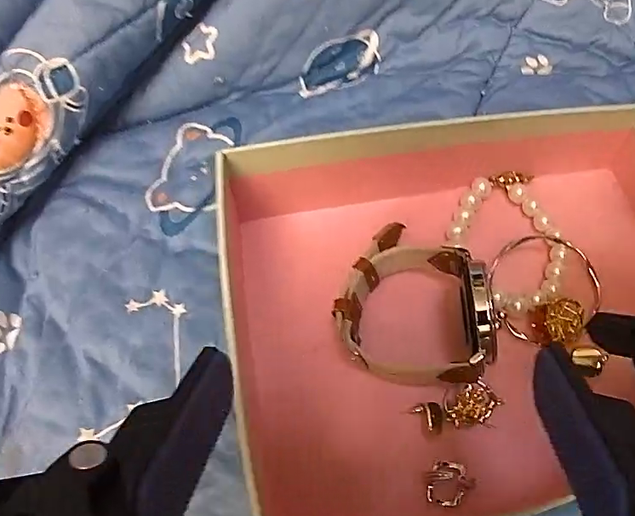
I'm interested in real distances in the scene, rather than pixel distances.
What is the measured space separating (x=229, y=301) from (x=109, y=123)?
154mm

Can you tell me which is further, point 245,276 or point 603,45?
point 603,45

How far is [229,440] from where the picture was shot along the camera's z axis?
0.19 metres

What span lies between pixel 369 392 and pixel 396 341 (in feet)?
0.08

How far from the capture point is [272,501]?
177 millimetres

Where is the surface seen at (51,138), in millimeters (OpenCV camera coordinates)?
(-124, -51, 213)

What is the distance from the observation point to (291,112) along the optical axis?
268mm

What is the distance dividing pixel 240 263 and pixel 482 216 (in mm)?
112

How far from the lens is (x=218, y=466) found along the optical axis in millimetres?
180

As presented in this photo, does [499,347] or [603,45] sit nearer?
[499,347]

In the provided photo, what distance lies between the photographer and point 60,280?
0.705 feet

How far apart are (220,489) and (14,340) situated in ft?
0.36

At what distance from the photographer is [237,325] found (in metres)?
0.17

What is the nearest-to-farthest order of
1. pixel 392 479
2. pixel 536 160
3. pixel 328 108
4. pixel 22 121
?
pixel 392 479 < pixel 22 121 < pixel 536 160 < pixel 328 108

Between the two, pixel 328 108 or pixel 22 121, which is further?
pixel 328 108

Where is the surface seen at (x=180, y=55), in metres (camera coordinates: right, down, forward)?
(-0.075, -0.104, 0.255)

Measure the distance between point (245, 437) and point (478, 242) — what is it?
0.14 meters

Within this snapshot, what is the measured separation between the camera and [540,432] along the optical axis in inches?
7.21

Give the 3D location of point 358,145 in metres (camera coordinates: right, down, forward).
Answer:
(0.016, -0.045, 0.205)

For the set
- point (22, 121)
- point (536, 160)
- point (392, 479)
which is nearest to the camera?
point (392, 479)

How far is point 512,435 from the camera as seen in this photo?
184 millimetres

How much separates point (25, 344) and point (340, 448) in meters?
0.14

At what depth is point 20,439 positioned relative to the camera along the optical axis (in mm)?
178
